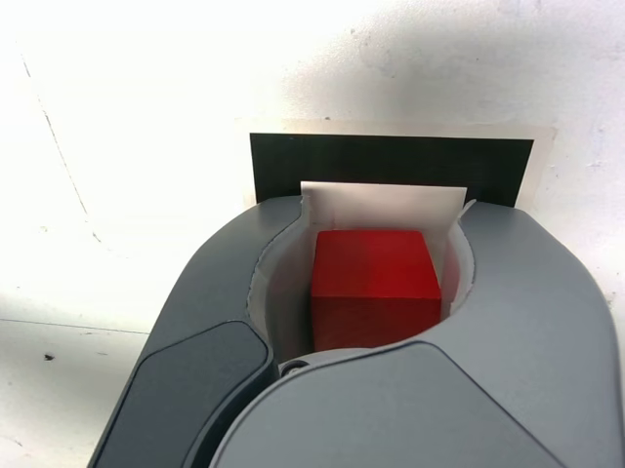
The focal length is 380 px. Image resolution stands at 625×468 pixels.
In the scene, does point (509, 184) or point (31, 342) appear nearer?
point (509, 184)

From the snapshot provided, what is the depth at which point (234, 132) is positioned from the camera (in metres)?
0.138

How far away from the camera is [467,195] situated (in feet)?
0.458

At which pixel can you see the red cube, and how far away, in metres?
(374, 285), 0.119 metres

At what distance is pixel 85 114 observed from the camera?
0.142 metres

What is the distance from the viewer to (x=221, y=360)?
0.071m

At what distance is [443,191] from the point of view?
14.0 cm

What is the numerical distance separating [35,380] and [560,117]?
313 mm

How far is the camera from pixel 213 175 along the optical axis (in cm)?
14.9

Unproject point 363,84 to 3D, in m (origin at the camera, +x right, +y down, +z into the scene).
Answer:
(0.018, -0.049, 0.124)

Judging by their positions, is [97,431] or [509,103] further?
[97,431]

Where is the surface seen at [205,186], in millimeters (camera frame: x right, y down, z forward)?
(-41, -19, 152)

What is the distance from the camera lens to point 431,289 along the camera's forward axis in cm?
11.6

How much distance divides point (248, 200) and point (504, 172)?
0.312 ft

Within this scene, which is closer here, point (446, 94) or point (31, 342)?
point (446, 94)

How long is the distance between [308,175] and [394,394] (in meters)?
0.099

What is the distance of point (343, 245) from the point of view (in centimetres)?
13.7

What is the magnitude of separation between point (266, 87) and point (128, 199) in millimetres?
77
